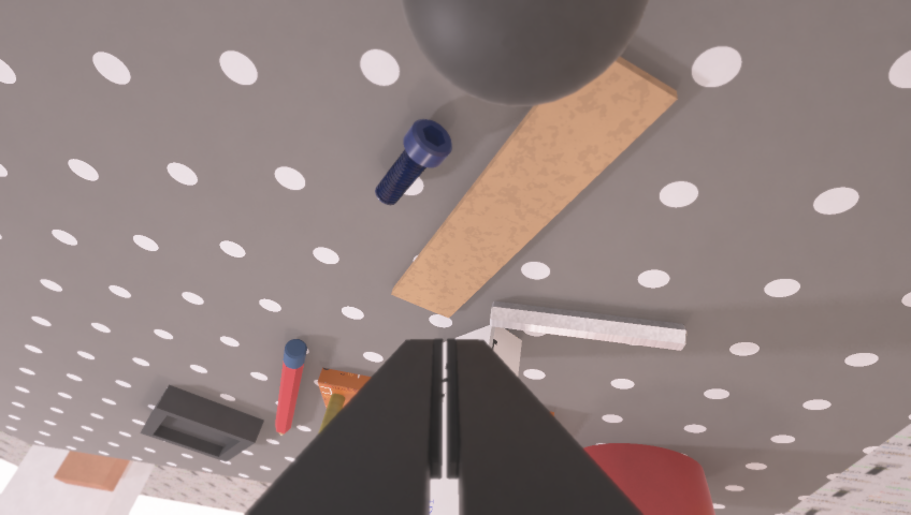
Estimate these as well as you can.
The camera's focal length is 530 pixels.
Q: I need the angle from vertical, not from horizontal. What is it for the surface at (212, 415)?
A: Roughly 0°.
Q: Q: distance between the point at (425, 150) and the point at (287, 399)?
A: Roughly 21.8 centimeters.
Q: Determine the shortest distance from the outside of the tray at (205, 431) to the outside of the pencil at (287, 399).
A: Roughly 1.3 centimeters.
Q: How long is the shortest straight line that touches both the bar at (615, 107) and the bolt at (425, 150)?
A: Roughly 1.3 centimeters.
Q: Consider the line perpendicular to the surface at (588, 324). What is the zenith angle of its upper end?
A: Roughly 61°.
